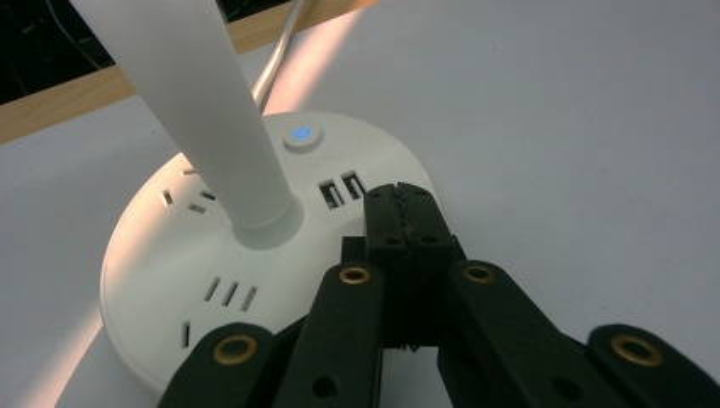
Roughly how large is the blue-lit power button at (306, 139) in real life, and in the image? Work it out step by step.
Physical size ≈ 1.5 cm
Edge pixels: (284, 139), (321, 139)
Size in pixels = 321 - 284 = 37 px
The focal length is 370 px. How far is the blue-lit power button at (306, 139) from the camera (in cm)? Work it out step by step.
Depth = focal length * physical size / size in pixels = 370 * 1.5 / 37 = 15.0 cm
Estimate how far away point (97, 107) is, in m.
0.264
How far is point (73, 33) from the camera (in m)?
1.297
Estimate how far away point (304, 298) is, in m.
0.107
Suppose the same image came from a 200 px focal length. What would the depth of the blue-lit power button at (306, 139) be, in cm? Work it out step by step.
Depth = focal length * physical size / size in pixels = 200 * 1.5 / 37 = 8.1 cm
